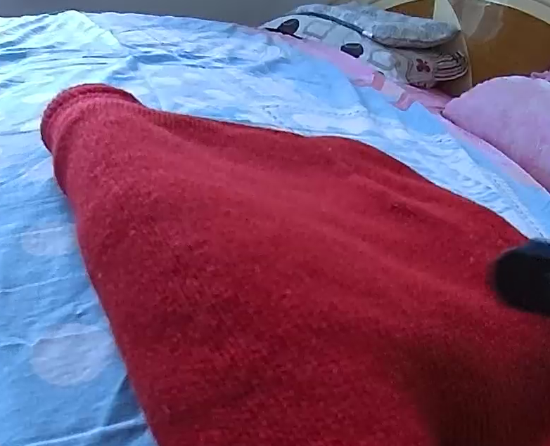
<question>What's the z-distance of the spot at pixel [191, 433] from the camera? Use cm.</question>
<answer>8.3 centimetres</answer>
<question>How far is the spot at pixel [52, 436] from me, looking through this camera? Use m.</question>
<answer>0.101 metres</answer>
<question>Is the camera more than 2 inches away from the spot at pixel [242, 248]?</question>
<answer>Yep</answer>
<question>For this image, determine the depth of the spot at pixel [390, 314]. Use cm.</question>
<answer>11.4 centimetres</answer>
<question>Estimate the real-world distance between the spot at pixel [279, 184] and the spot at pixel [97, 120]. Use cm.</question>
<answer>9.1 centimetres</answer>
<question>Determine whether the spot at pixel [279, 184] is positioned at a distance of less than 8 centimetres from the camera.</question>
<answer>Nope</answer>
